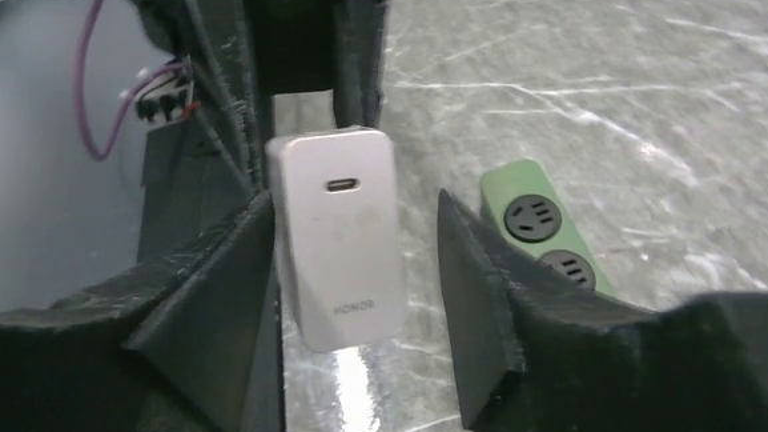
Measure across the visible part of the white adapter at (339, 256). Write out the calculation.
Real span ≈ 5.5 cm
Endpoints: (329, 132), (347, 345)
Span in the image = √((347 − 329)² + (345 − 132)²) = 214 px
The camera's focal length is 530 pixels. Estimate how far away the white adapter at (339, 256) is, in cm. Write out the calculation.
Distance = focal length × real span / span in the image = 530 × 5.5 / 214 = 13.6 cm
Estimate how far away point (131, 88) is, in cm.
55.8
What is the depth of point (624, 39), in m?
0.458
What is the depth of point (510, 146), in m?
0.421
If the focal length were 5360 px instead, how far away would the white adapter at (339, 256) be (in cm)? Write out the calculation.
Distance = focal length × real span / span in the image = 5360 × 5.5 / 214 = 137.8 cm
